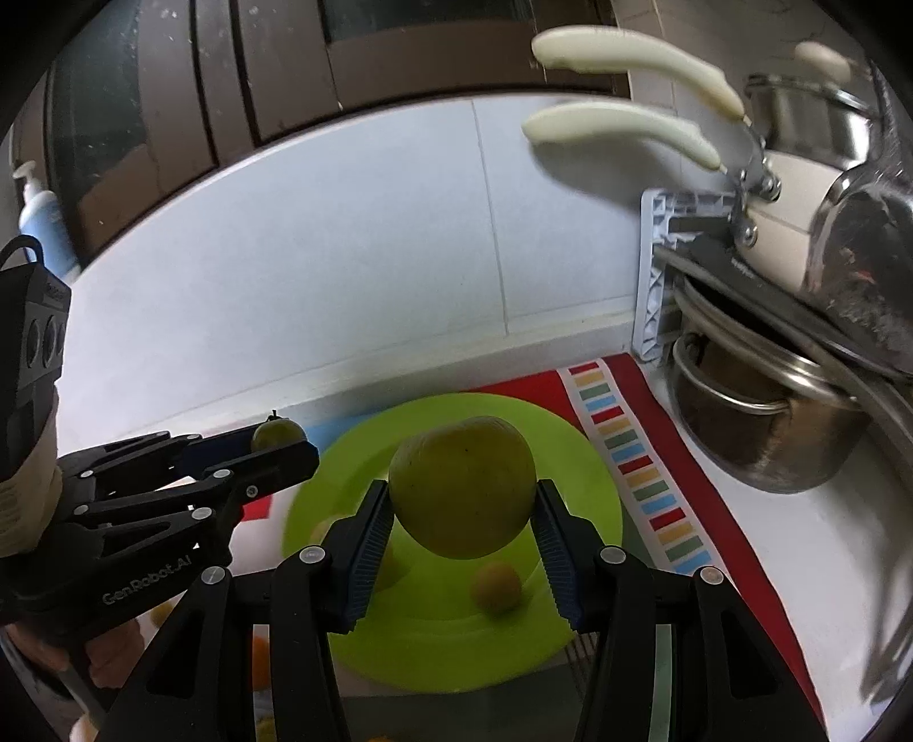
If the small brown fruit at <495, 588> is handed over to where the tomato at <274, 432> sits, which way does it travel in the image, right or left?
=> left
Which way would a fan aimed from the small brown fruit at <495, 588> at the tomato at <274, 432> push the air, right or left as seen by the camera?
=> left
